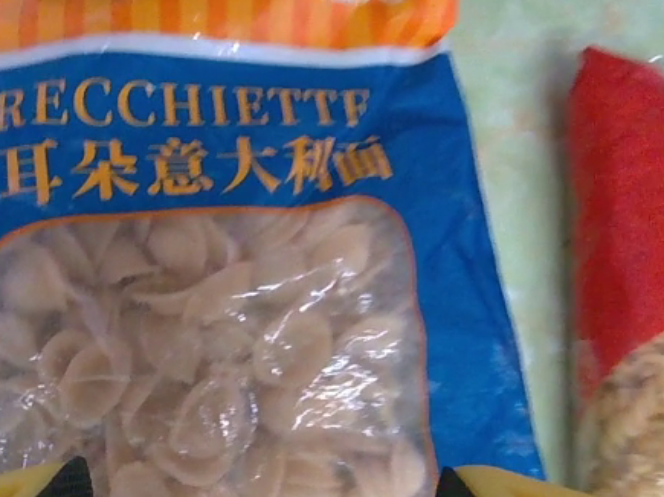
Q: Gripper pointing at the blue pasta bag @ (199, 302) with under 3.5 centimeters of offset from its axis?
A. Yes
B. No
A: A. Yes
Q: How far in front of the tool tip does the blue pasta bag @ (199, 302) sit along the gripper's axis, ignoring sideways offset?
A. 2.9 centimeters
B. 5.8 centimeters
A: B. 5.8 centimeters
